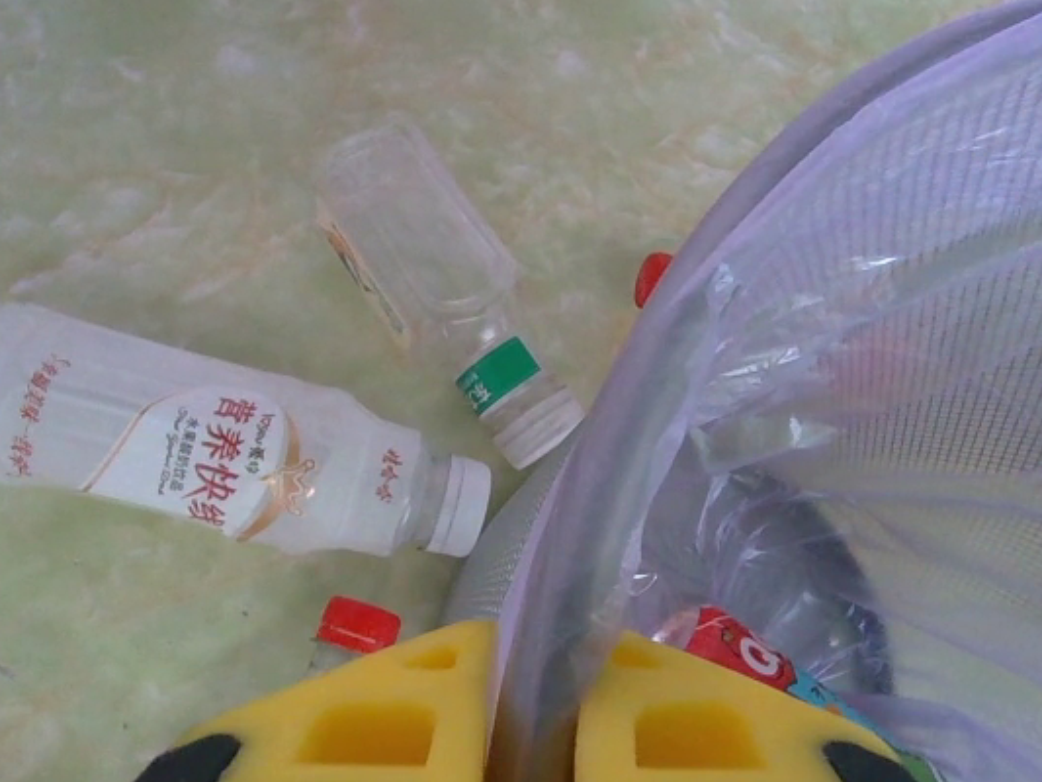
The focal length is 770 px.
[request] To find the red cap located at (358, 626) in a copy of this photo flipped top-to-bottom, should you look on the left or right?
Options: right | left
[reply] left
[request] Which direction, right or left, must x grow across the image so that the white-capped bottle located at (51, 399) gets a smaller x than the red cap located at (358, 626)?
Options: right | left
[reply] right
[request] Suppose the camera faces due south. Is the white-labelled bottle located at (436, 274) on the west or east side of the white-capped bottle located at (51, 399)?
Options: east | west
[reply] west
